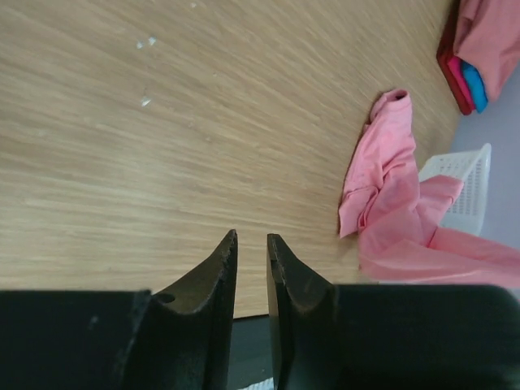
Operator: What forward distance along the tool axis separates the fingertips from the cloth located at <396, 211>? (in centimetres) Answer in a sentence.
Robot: The cloth located at <396, 211> lies ahead of the gripper tips, along the gripper axis, by 21.9 centimetres.
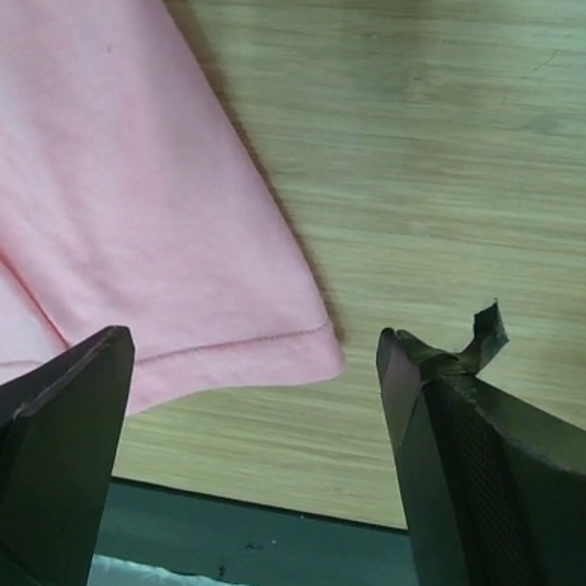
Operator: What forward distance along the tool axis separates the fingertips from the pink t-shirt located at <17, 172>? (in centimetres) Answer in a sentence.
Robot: The pink t-shirt located at <17, 172> lies ahead of the gripper tips, along the gripper axis, by 7.3 centimetres.
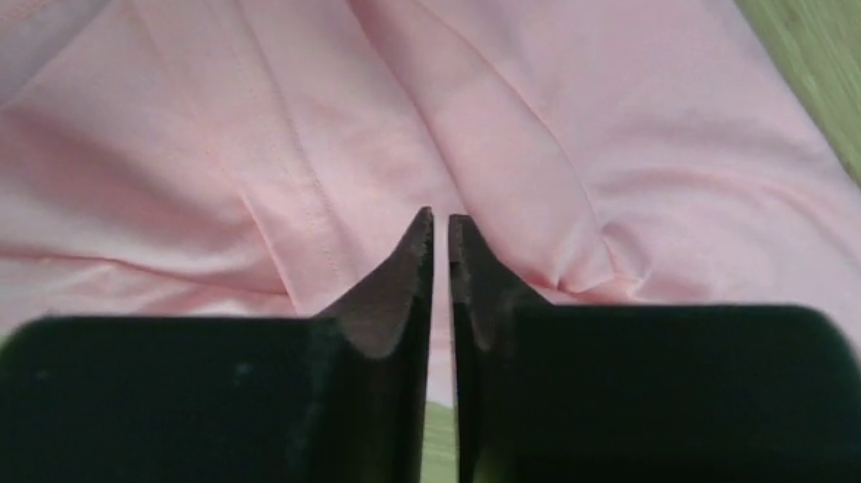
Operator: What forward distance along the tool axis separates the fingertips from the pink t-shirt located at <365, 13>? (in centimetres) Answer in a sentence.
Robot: The pink t-shirt located at <365, 13> lies ahead of the gripper tips, along the gripper axis, by 5.4 centimetres.
